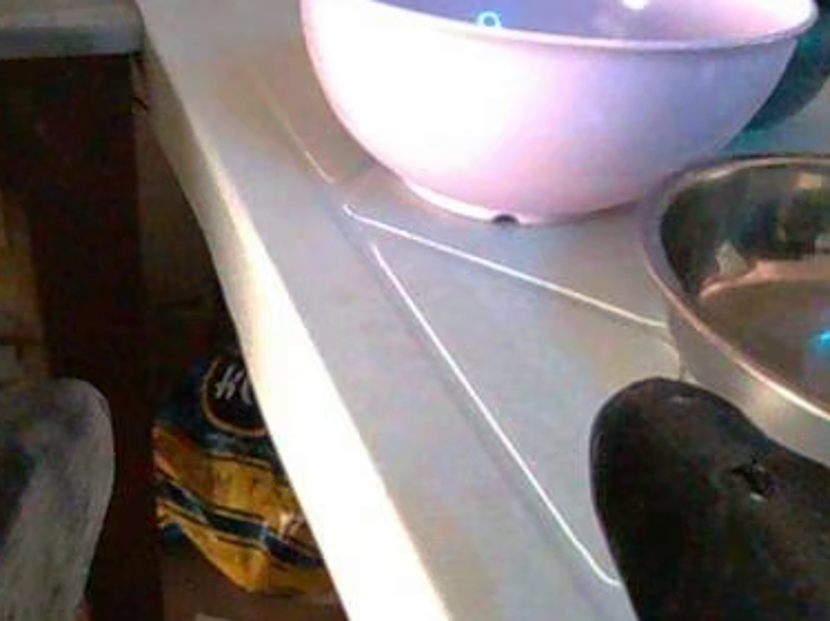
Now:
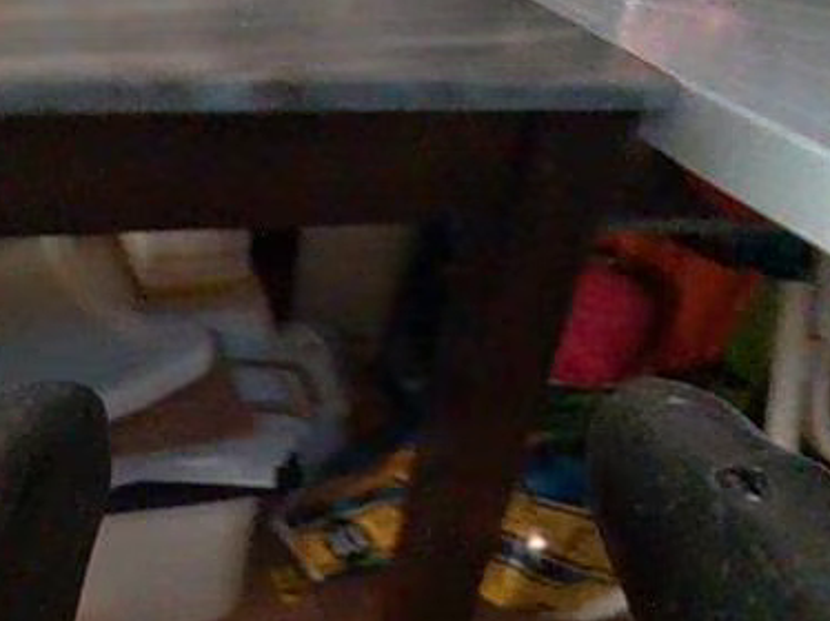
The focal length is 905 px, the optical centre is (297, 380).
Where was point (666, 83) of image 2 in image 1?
[131, 23]
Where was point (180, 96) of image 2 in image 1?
out of view
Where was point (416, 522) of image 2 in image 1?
hidden
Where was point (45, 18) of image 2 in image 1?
out of view
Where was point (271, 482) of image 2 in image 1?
out of view
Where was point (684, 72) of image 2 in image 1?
[175, 7]
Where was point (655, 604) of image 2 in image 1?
on the gripper
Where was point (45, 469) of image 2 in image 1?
on the gripper
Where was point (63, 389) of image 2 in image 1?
on the gripper
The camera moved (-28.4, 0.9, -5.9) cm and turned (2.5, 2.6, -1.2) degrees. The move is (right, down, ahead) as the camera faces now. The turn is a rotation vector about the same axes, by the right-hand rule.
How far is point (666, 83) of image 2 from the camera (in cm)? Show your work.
Same point in image 1: (131, 23)
Lens distortion: small
With the camera's turn undone = (131, 23) rotated by (-2.5, -2.6, 1.2) degrees = (98, 61)
Parallax in x = 98 - 666 = -568 px
Pixels from centre = 98 - 297 = -199 px
Depth = (focal length * move right - pixels from centre * move ahead) / parallax = (905 * (-28.4) - (-199) * (-5.9)) / (-568) = (-25702 - 1174.1) / (-568) = -26876.1 / (-568) = 47.3 cm
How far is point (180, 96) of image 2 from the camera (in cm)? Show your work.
Same point in image 1: out of view, so can't triangulate
Estimated depth ~ 38.4 cm
